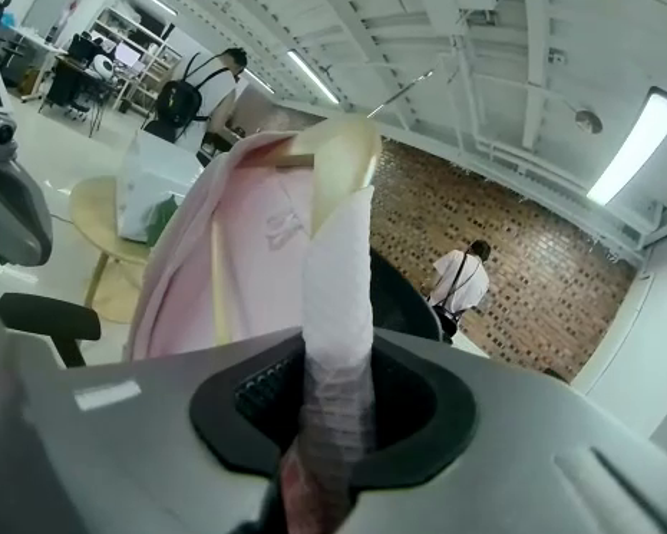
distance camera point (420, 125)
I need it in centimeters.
267.8 centimeters
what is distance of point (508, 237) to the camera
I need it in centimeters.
189.4 centimeters
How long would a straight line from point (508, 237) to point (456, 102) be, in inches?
58.8 inches
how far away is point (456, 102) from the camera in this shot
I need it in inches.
57.0 inches
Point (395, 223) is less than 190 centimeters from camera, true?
nope
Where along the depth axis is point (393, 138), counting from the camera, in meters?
2.878 meters
